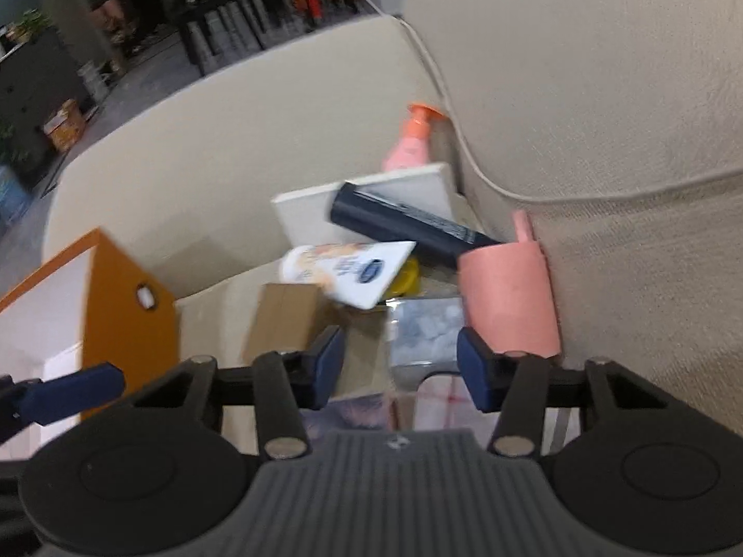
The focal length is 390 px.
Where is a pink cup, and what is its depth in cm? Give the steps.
Location: (504, 281)
Edges: (462, 297), (549, 280)
Apparent size = √((549 - 462)² + (297 - 280)²) = 89 px
True size ≈ 5.4 cm
Distance from the camera = focal length × true size / apparent size = 390 × 5.4 / 89 = 23.7 cm
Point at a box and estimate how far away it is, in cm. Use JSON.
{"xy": [88, 309], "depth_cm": 19.9}
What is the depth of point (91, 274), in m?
0.22
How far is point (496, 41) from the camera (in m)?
0.25
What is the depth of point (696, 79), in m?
0.11
